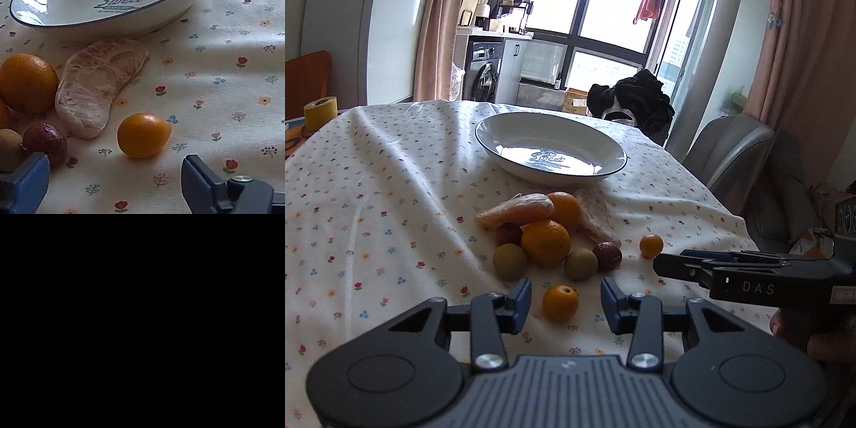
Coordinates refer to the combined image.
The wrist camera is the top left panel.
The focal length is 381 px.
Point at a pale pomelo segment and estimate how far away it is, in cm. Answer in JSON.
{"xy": [95, 84], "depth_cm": 24.0}
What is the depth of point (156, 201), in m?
0.17
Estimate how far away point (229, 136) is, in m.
0.19
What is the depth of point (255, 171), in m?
0.16
